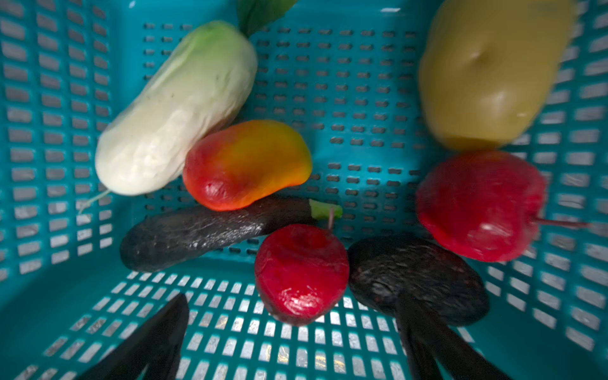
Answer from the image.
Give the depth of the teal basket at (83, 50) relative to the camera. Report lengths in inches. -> 5.8 in.
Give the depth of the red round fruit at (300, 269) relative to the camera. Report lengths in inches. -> 4.7 in.
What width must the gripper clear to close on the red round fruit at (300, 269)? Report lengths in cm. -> 5.8 cm.
